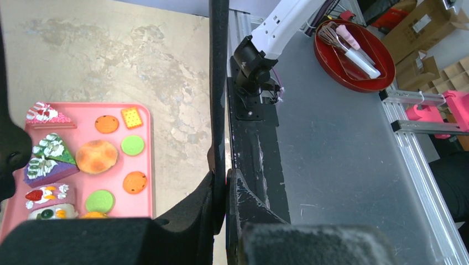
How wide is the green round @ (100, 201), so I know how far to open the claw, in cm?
4.7 cm

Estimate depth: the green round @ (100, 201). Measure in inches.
16.4 in from the camera.

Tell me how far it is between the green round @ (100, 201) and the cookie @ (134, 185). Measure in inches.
Around 2.4 in, point to point.

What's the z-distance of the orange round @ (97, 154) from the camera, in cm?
It's about 42.2 cm away.

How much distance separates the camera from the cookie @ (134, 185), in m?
I'd estimate 0.446 m.

